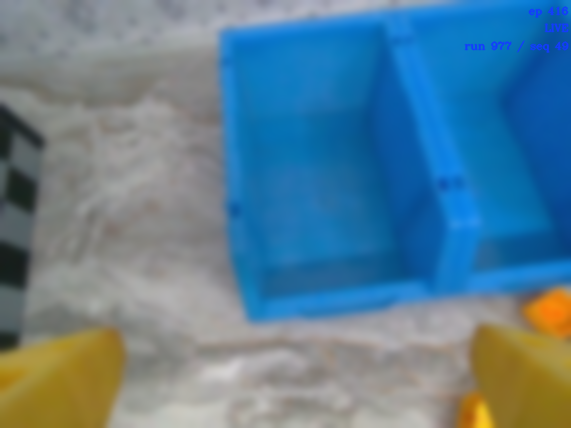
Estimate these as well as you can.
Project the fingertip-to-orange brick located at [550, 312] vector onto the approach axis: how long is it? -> 15.7 centimeters
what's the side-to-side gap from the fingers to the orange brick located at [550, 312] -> 21.2 centimeters to the right
